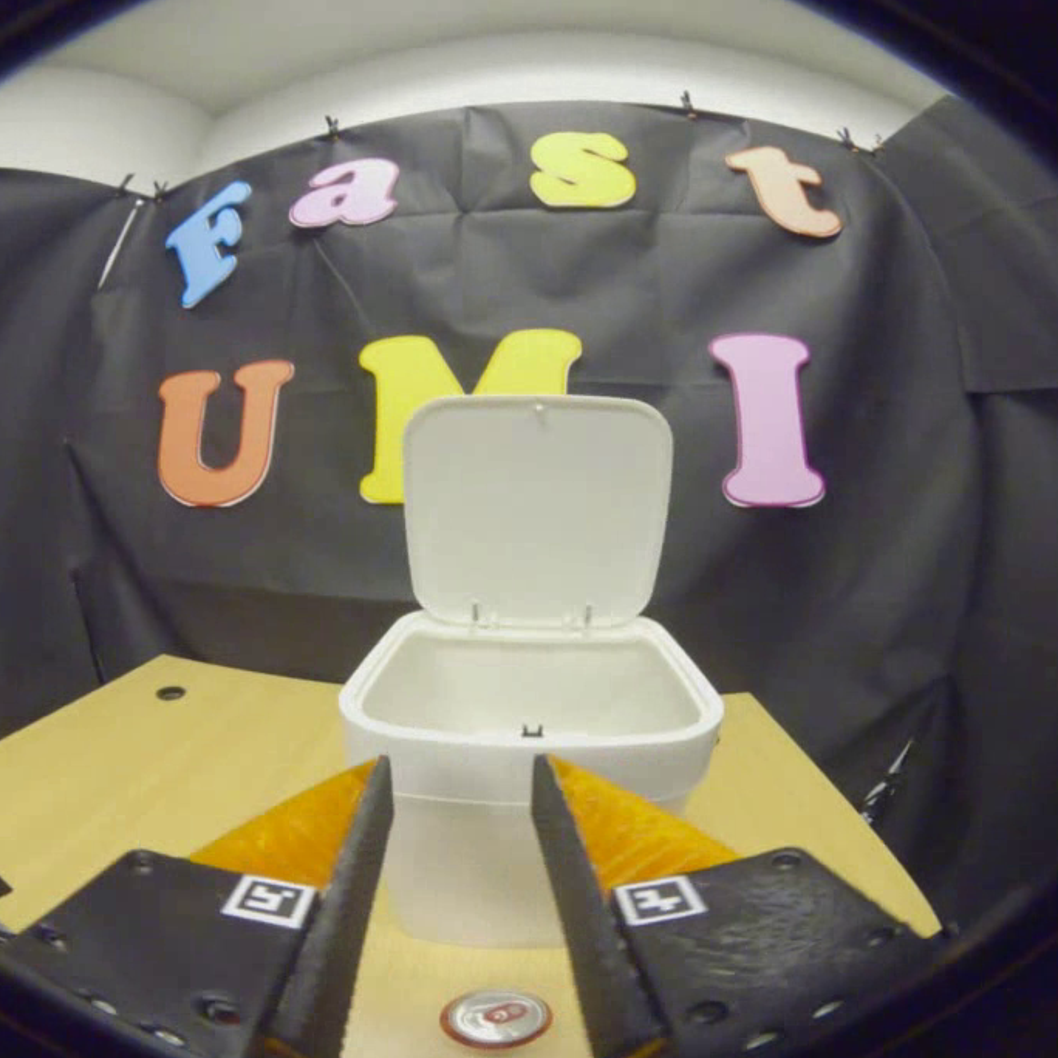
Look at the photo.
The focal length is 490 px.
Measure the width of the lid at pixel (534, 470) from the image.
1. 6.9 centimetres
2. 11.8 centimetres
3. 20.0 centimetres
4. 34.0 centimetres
3
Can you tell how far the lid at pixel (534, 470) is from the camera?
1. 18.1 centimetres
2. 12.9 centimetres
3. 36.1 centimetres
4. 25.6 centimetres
3
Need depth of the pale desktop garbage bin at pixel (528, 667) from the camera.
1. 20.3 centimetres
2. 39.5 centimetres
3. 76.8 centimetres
2
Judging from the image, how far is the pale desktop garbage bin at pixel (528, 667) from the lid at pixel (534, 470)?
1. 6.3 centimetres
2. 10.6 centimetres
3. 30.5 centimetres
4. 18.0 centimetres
4
